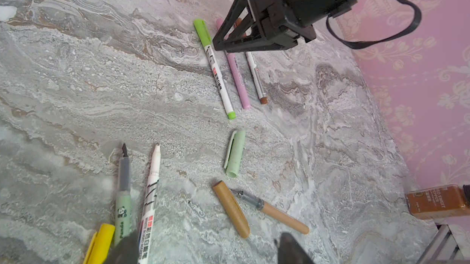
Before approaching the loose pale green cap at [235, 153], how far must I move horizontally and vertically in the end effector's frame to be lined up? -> right 3.4 cm, then down 9.5 cm
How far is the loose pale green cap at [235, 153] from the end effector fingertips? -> 20.4 cm
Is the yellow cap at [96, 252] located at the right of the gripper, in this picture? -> no
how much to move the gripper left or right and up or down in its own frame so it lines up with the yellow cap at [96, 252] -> left 8.0 cm, then down 8.7 cm
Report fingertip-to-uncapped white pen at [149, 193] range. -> 14.3 cm
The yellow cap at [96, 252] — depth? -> 18.5 cm
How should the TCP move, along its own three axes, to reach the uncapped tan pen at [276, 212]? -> right 8.2 cm, then down 15.4 cm, then forward 15.0 cm
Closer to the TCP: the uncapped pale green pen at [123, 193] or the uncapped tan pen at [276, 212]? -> the uncapped pale green pen
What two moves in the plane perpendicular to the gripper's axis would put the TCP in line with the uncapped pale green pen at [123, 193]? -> left 6.9 cm, then down 7.0 cm
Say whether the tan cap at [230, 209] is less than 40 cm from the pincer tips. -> yes
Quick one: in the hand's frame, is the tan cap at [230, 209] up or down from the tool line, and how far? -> down 12.3 cm
